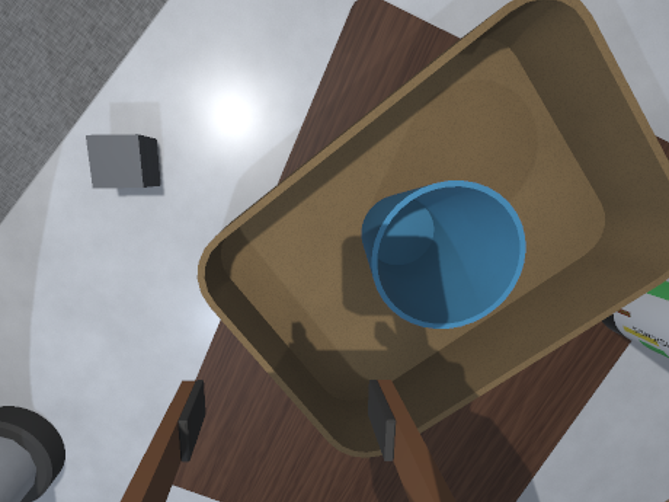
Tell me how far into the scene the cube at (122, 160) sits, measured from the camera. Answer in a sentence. The depth is 21.4 cm.
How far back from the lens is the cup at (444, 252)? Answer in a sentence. Its depth is about 26.7 cm.
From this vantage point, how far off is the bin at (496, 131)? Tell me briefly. About 27.7 cm.
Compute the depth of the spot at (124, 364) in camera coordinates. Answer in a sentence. I'd say 27.9 cm.
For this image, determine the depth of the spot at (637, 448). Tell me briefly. Estimated at 36.7 cm.
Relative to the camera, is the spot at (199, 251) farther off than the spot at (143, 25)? no
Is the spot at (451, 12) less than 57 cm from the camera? yes
